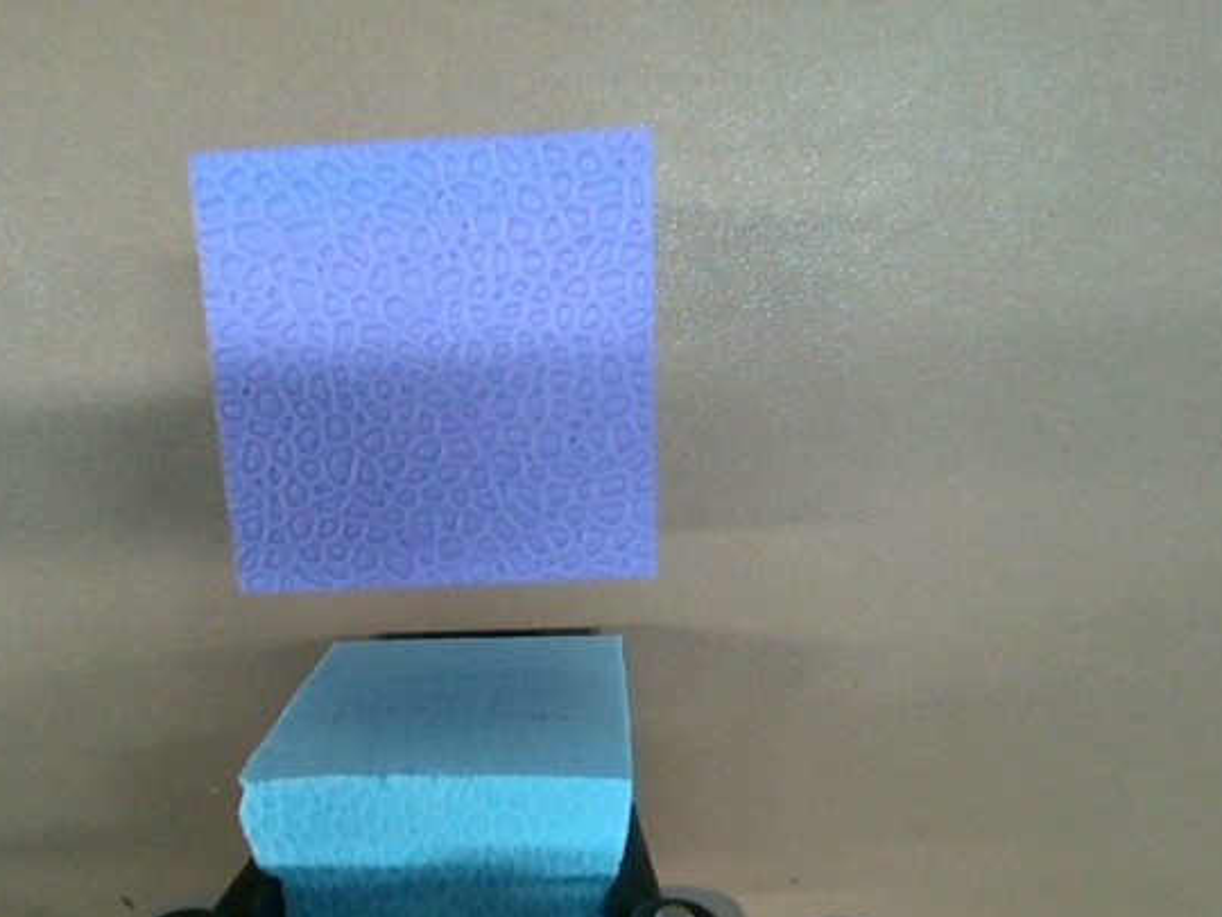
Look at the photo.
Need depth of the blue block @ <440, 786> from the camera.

12.6 cm

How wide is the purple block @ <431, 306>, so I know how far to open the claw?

7.9 cm

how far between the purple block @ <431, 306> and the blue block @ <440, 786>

8.1 cm

